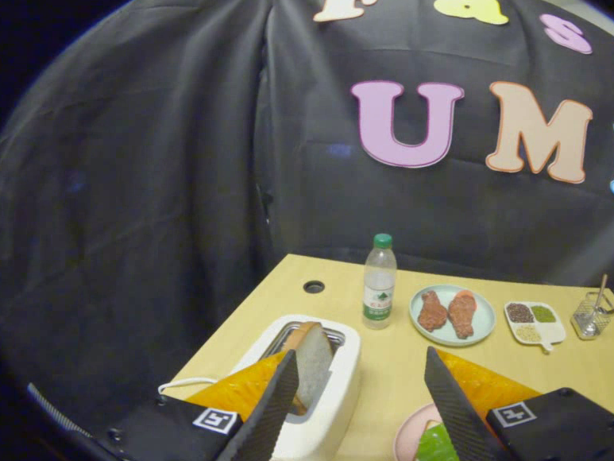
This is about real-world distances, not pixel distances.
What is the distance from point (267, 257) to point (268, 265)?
0.036 m

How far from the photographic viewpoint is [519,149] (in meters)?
0.537

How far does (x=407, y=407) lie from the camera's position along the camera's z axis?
29.8cm

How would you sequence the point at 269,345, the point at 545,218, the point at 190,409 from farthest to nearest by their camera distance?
the point at 545,218 > the point at 269,345 > the point at 190,409

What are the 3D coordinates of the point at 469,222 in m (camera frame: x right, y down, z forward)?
(0.497, -0.036, 0.696)

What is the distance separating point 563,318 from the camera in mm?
379

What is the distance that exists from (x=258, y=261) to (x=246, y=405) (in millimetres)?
886

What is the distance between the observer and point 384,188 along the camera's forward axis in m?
0.777

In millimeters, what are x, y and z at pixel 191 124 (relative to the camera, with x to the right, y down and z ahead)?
(-346, -344, 632)

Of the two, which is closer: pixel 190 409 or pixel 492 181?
pixel 190 409

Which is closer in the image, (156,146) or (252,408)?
(252,408)

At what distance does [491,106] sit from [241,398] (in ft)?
2.804

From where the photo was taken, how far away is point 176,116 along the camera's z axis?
0.587 m

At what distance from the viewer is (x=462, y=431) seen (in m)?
0.055

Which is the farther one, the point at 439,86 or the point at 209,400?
the point at 439,86

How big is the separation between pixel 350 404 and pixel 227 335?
0.346m

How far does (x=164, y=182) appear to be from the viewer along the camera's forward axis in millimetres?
622

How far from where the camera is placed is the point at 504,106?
0.506 metres

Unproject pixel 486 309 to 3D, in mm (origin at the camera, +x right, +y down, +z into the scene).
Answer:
(410, 209, 473)

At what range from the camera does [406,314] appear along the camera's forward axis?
1.754ft

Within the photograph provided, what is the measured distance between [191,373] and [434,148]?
88.4 cm

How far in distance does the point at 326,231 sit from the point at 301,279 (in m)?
0.249

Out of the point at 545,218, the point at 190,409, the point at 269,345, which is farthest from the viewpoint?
the point at 545,218
